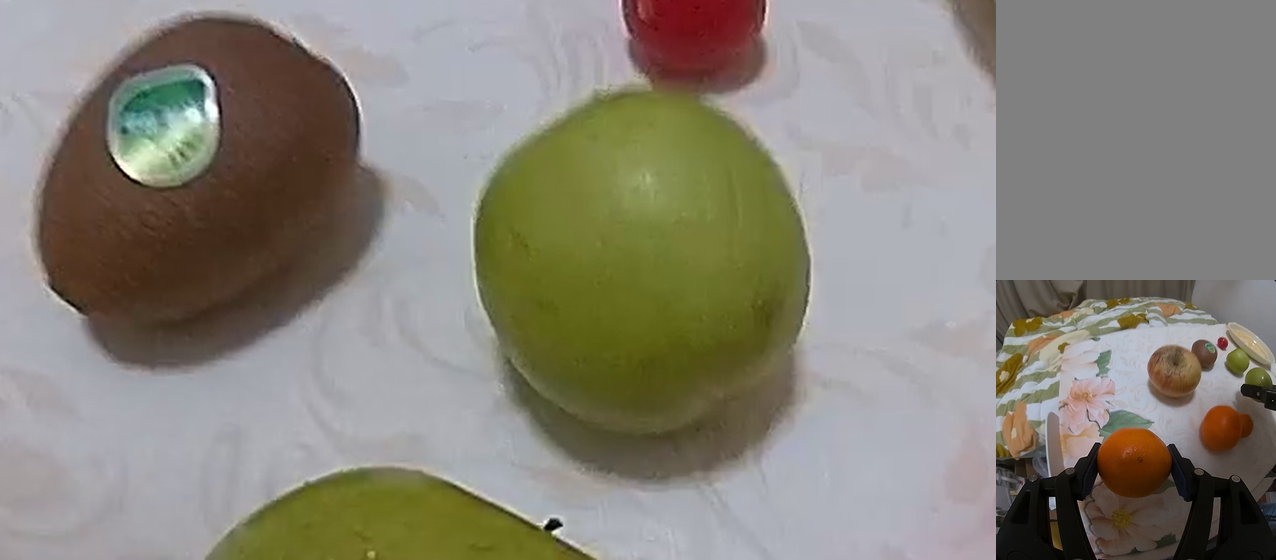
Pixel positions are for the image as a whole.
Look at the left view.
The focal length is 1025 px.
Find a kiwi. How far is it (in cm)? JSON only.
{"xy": [199, 197], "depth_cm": 16.0}
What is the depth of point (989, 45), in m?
0.207
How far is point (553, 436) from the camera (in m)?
0.171
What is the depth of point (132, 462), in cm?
17.6
